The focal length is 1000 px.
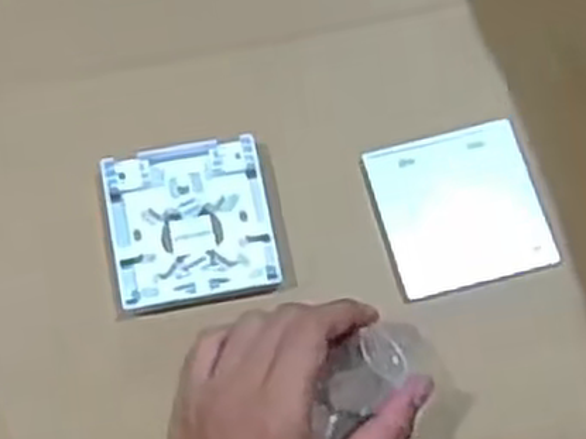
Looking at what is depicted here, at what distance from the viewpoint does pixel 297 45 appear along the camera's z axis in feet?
2.055

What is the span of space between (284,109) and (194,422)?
0.707 feet

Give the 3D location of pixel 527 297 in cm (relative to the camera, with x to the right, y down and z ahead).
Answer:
(12.7, 4.2, 55.2)

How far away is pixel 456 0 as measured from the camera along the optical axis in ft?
2.009

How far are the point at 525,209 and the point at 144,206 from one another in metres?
0.212

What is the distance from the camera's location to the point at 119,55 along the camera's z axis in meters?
0.609

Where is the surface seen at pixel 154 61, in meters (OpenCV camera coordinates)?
(-0.086, -0.098, 0.614)

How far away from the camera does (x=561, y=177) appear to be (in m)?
0.563

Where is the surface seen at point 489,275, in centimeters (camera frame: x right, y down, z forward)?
(10.7, 3.1, 55.6)

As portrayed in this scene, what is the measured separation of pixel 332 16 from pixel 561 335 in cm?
23.7

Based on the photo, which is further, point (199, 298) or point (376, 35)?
point (376, 35)

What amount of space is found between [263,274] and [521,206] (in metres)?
0.150

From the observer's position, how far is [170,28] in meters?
0.619

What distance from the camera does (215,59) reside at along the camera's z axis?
2.039ft

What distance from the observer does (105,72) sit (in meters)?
0.605

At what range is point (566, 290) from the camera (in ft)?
1.812

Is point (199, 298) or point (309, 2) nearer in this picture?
point (199, 298)

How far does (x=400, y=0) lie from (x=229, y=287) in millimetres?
215

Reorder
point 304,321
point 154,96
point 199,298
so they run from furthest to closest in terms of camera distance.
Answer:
point 154,96
point 199,298
point 304,321

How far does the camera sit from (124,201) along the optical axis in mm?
546

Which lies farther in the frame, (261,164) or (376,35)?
(376,35)

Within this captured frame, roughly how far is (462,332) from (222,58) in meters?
0.224

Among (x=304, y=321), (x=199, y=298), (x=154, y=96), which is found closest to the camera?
(x=304, y=321)
